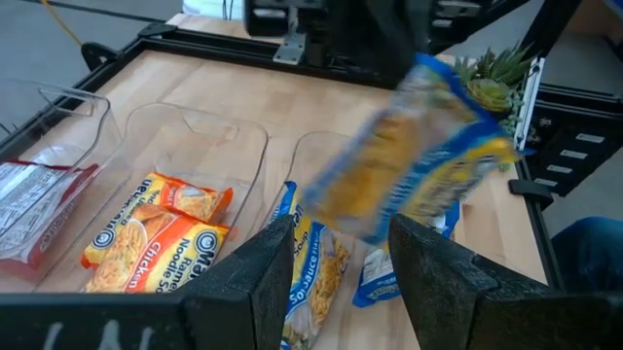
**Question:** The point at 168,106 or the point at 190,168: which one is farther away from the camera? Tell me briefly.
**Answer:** The point at 168,106.

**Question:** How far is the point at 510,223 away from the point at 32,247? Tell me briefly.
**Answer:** Straight line: 56 centimetres.

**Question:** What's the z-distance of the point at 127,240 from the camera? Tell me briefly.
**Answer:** Depth: 30 centimetres.

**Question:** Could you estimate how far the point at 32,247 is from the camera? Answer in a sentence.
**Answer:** It's 32 centimetres away.

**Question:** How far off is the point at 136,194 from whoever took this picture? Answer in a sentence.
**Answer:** It's about 37 centimetres away.

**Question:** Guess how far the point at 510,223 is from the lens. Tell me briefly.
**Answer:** Depth: 42 centimetres.

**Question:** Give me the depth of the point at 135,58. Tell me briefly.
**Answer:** Close to 63 centimetres.

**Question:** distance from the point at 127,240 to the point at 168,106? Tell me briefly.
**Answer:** ~31 centimetres

